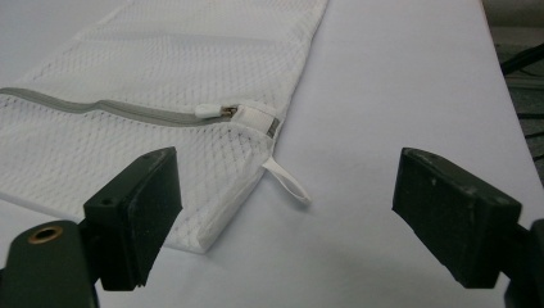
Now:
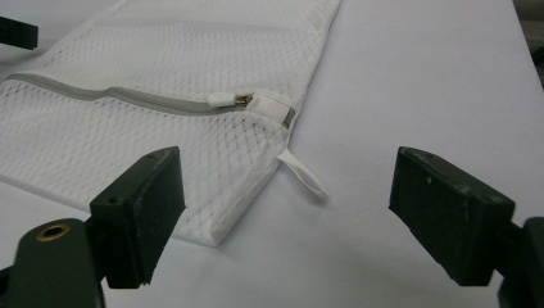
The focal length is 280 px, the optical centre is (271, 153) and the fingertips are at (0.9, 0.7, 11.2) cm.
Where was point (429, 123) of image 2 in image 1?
[408, 130]
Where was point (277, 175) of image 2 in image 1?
[262, 183]
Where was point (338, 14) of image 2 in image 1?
[320, 26]
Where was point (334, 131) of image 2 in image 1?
[316, 139]
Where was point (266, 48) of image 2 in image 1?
[252, 59]
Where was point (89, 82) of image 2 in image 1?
[78, 96]
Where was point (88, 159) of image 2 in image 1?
[78, 172]
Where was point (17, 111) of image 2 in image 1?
[6, 125]
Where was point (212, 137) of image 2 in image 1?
[199, 148]
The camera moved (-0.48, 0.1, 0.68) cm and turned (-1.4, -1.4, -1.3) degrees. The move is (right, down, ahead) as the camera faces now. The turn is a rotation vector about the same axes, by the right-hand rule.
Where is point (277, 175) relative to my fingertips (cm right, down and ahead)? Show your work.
Match in image 1: (262, 183)
Lens distortion: small
Without the rotation = (262, 183) rotated by (1.4, 1.4, 1.3) degrees = (268, 176)
Disparity in x = 268 - 277 = -9 px, too small to triangulate
Estimated depth ~ 15.6 cm
Right of the camera = (x - centre x) * depth / focal length = (277 - 271) * 15.6 / 280 = 0.3 cm
Down from the camera = (y - centre y) * depth / focal length = (175 - 153) * 15.6 / 280 = 1.2 cm
Offset = (right, down, depth) - fingertips = (0.3, 1.2, 15.6) - (0.9, 0.7, 11.2) = (-0.6, 0.5, 4.4) cm
Would closing now pinch that exact spot? no
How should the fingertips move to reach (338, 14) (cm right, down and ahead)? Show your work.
Match in image 1: (320, 26)
Lens distortion: small
Without the rotation = (320, 26) rotated by (1.4, 1.4, 1.3) degrees = (331, 18)
Disparity in x = 331 - 338 = -7 px, too small to triangulate
Estimated depth ~ 26.2 cm
Right of the camera = (x - centre x) * depth / focal length = (338 - 271) * 26.2 / 280 = 6.3 cm
Down from the camera = (y - centre y) * depth / focal length = (14 - 153) * 26.2 / 280 = -13.0 cm
Offset = (right, down, depth) - fingertips = (6.3, -13.0, 26.2) - (0.9, 0.7, 11.2) = (5.4, -13.7, 15.0) cm
Would closing now pinch that exact spot? no
